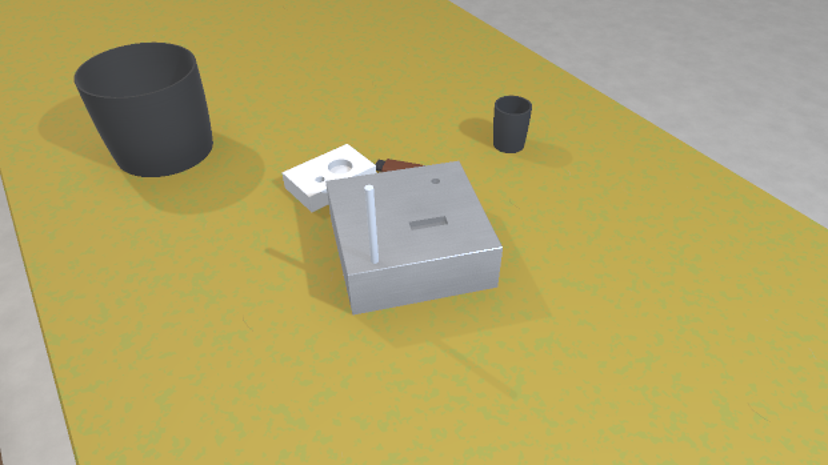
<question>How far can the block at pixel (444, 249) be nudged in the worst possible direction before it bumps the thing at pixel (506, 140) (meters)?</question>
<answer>0.09</answer>
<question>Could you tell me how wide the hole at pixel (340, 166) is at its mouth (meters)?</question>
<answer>0.02</answer>
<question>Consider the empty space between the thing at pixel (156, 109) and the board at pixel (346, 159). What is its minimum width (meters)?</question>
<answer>0.09</answer>
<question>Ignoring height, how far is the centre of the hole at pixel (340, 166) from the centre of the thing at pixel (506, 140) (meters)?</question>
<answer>0.17</answer>
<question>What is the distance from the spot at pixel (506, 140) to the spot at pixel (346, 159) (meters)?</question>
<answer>0.15</answer>
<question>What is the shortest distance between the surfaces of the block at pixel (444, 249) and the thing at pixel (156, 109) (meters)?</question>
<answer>0.15</answer>
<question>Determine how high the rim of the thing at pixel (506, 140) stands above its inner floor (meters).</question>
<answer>0.04</answer>
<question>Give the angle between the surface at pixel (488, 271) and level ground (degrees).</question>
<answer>90</answer>
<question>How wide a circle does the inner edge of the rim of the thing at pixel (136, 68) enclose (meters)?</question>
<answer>0.10</answer>
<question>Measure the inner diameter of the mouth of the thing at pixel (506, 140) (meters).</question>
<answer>0.03</answer>
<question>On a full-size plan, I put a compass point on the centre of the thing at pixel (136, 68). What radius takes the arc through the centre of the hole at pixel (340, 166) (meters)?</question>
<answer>0.19</answer>
